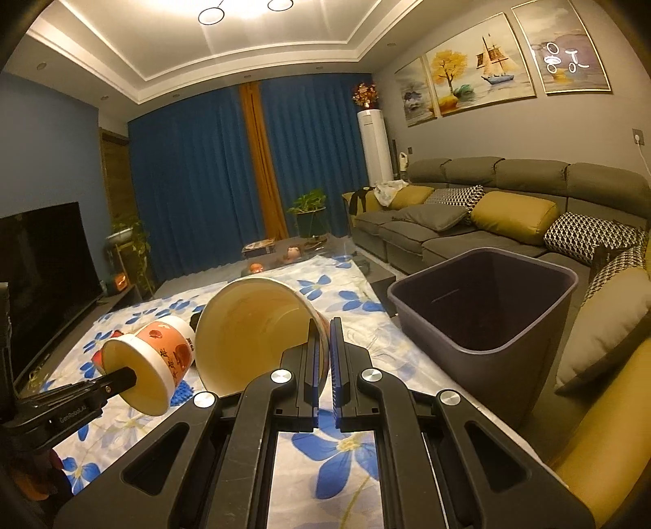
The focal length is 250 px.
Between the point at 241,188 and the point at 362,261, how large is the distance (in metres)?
2.38

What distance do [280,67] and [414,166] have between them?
2.09m

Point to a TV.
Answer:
[40, 260]

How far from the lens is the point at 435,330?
0.800ft

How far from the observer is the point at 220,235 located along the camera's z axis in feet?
10.15

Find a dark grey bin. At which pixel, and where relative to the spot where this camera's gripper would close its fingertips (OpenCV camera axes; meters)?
(484, 301), offset (0.304, 0.030, 0.276)

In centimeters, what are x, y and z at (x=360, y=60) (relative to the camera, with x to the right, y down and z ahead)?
(47.9, -269.5, 245.4)

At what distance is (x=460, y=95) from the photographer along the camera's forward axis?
1692 mm

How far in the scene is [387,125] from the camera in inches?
121.79

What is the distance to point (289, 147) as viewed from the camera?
3.02m

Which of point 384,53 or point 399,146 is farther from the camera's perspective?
point 399,146

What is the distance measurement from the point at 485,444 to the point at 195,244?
3471 mm

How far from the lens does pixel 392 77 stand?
2.54 m

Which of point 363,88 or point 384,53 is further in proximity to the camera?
point 363,88

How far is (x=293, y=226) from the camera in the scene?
3319 millimetres

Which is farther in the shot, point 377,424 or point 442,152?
point 442,152

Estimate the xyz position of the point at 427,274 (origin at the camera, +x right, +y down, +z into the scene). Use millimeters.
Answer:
(173, 14, 396)

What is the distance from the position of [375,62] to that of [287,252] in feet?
9.91

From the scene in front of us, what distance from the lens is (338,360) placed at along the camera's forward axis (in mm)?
90
